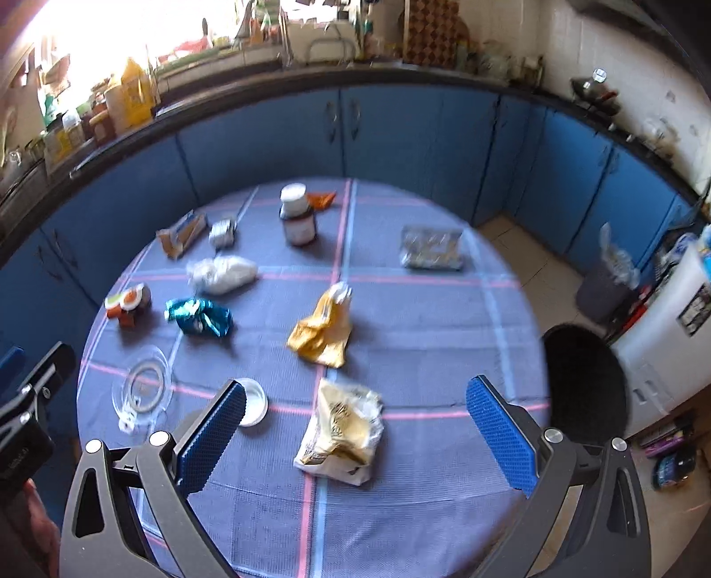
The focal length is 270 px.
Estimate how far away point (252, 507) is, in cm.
15.8
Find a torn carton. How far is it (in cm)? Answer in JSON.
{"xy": [182, 234], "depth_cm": 33.5}
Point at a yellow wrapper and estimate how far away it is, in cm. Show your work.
Position in the image: (325, 329)
Edges: (313, 362), (328, 289)
Span in pixels = √((328 - 313)² + (362 - 289)²) = 75 px
Physical span ≈ 6.7 cm
Distance from the camera = focal length · physical span / span in pixels = 270 · 6.7 / 75 = 24.1 cm
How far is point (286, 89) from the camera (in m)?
0.433
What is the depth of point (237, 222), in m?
0.376
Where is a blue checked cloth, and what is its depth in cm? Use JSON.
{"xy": [422, 356], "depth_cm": 24.1}
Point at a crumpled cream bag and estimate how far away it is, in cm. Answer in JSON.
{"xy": [342, 436], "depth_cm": 17.3}
